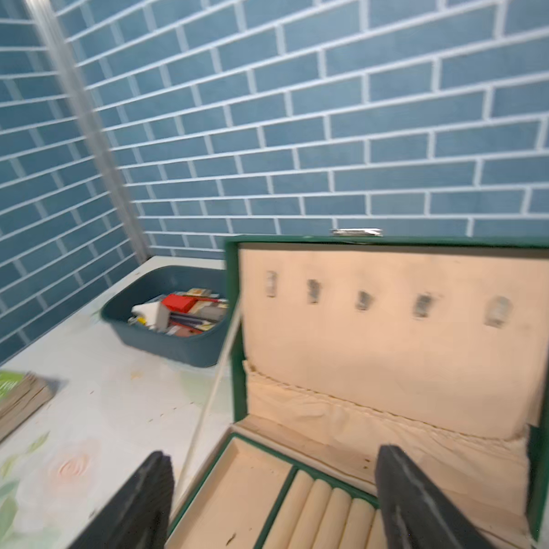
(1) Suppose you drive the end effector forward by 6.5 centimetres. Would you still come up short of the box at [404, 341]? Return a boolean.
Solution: True
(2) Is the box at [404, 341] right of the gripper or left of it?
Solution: right
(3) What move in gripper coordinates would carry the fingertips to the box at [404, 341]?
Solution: Right: 10.3 centimetres, then down: 5.3 centimetres, then forward: 13.0 centimetres
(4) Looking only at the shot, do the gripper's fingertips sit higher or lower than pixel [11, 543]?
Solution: Higher
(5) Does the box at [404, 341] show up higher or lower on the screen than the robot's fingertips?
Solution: Higher
